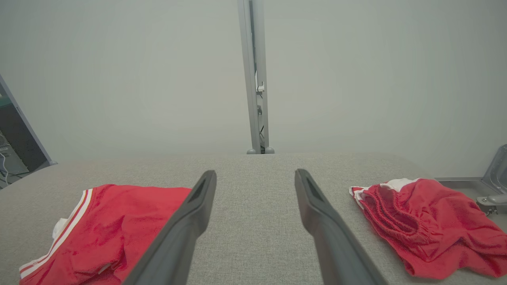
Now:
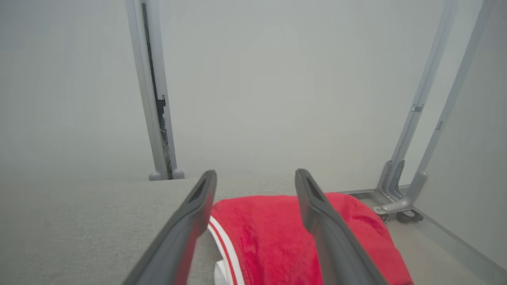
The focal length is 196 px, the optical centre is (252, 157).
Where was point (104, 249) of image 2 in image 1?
[252, 197]
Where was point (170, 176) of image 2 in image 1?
[262, 152]
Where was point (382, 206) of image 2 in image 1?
[489, 197]
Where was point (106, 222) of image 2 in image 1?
[246, 180]
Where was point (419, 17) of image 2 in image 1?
out of view
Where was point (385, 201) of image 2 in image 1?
[493, 192]
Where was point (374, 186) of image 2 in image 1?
[481, 174]
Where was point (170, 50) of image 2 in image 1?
[270, 41]
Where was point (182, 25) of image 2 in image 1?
[281, 16]
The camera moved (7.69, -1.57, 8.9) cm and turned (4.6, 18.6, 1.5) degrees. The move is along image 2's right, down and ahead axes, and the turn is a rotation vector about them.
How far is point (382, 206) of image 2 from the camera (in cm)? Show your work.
Match in image 1: (489, 197)
Lens distortion: too large to triangulate
Estimated depth ≈ 83.9 cm
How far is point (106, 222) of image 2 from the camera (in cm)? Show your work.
Match in image 1: (246, 180)
Lens distortion: small
Corrected for the turn = (246, 180) rotated by (-4.6, -18.6, -1.5) degrees = (180, 199)
Parallax in x = 180 - 106 = 74 px
Pixels from centre = 180 - 252 = -72 px
Depth = (focal length × move right - pixels from centre × move ahead) / parallax = (196 × 7.69 - (-72) × 8.9) / 74 = (1507.24 - (-640.8)) / 74 = 2148.04 / 74 = 29.0 cm
